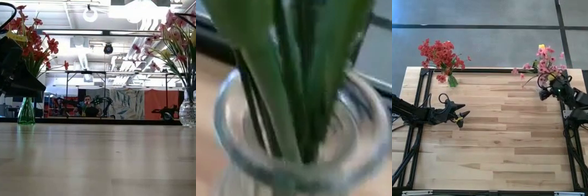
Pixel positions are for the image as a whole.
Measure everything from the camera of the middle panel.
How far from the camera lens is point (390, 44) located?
175.4 cm

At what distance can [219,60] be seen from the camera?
312mm

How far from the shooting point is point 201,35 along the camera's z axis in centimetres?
31.0

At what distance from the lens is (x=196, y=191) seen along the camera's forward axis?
0.774 feet

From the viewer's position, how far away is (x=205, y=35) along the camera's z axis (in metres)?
0.310

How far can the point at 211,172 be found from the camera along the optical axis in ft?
0.808

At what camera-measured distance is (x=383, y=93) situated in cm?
29.2

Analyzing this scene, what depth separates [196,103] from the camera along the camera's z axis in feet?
0.925
